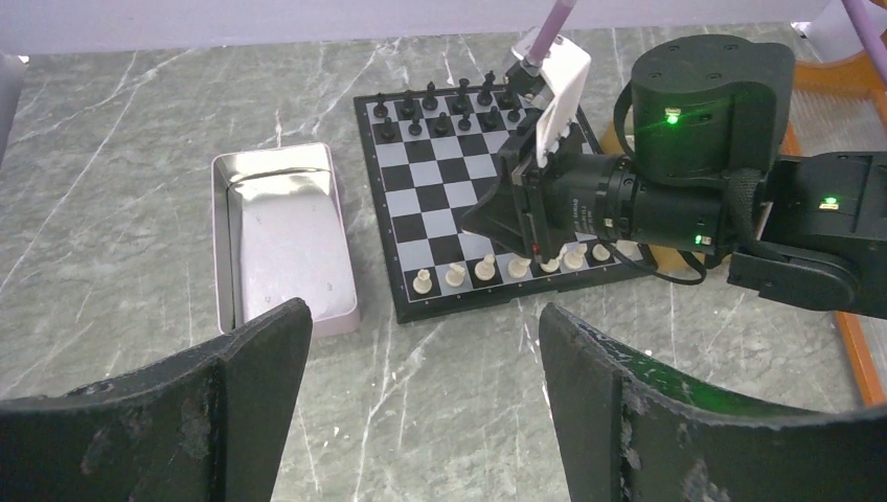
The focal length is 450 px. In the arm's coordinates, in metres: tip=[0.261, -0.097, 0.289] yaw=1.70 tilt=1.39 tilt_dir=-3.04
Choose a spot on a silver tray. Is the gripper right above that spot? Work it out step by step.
Silver tray: at (278, 229)
Spot straight below the gripper: (396, 428)
Error right in the picture ~ -0.134 m
Error up in the picture ~ 0.191 m
Picture right, in the arm's axes = (cos(yaw), sin(yaw)) = (cos(1.70), sin(1.70)) = (-0.129, 0.992)
Picture up, in the arm's axes = (-sin(yaw), cos(yaw)) = (-0.992, -0.129)
Move = error right * picture right + error up * picture up = -0.134 * (-0.129, 0.992) + 0.191 * (-0.992, -0.129) = (-0.172, -0.158) m
Goal = tip + move = (0.261, -0.097) + (-0.172, -0.158) = (0.089, -0.255) m
Distance to move = sqrt((-0.172)**2 + (-0.158)**2) = 0.234 m
Lined up (within 0.02 m)? 0.234 >= 0.02, so no
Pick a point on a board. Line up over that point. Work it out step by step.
Board: at (429, 169)
Spot straight below the gripper: (396, 428)
Error right in the picture ~ 0.020 m
Error up in the picture ~ 0.269 m
Picture right, in the arm's axes = (cos(yaw), sin(yaw)) = (cos(1.70), sin(1.70)) = (-0.129, 0.992)
Picture up, in the arm's axes = (-sin(yaw), cos(yaw)) = (-0.992, -0.129)
Move = error right * picture right + error up * picture up = 0.020 * (-0.129, 0.992) + 0.269 * (-0.992, -0.129) = (-0.269, -0.015) m
Goal = tip + move = (0.261, -0.097) + (-0.269, -0.015) = (-0.008, -0.112) m
Distance to move = sqrt((-0.269)**2 + (-0.015)**2) = 0.269 m
Lined up to begin with (within 0.02 m)? 0.269 >= 0.02, so no
